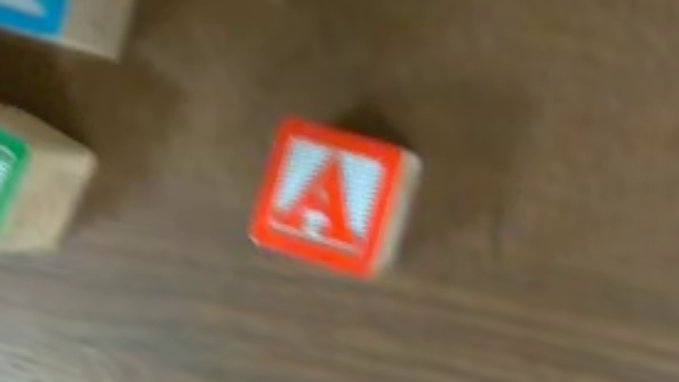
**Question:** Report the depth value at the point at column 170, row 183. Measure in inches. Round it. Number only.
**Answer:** 9

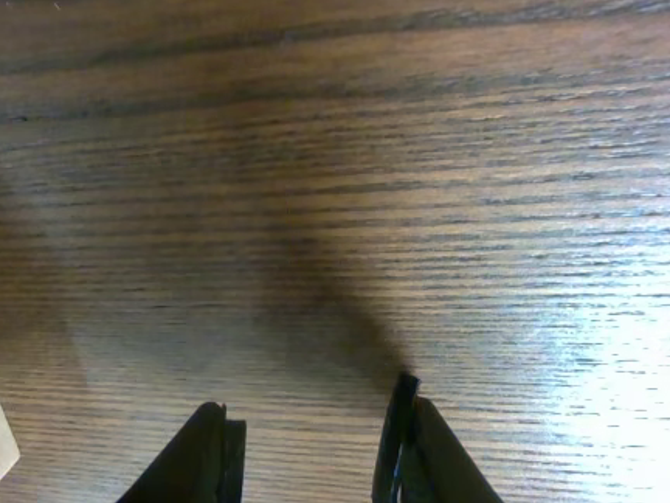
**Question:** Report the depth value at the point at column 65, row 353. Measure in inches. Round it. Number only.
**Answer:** 4

